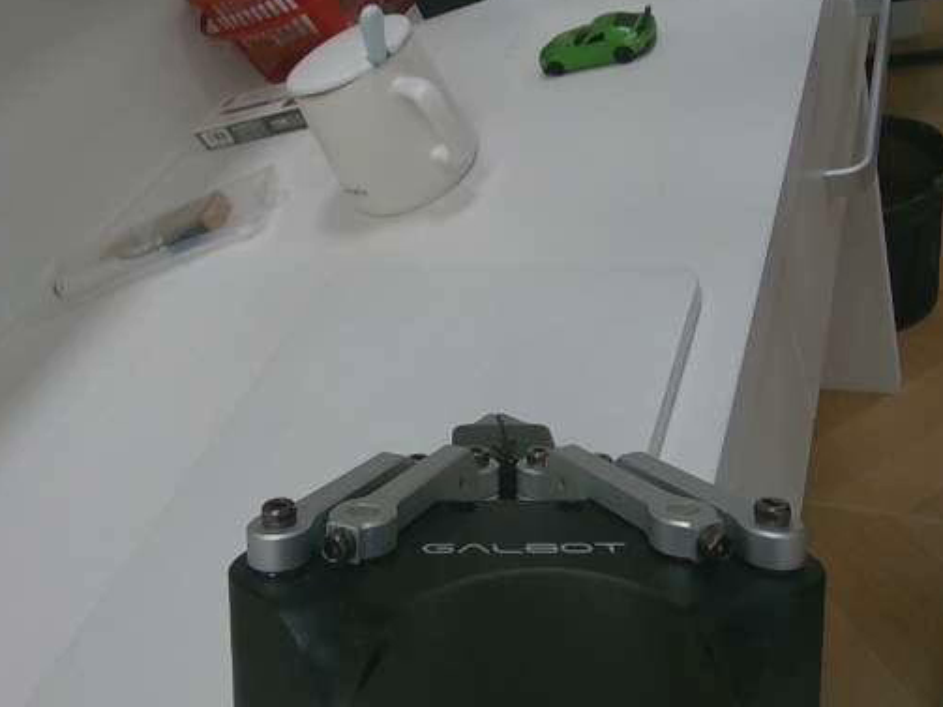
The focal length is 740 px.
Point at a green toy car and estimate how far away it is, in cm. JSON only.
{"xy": [615, 36], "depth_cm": 47.2}
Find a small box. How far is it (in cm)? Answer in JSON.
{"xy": [257, 115], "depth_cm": 65.4}
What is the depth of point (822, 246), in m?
0.421
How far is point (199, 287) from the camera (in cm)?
50.5
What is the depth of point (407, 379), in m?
0.334
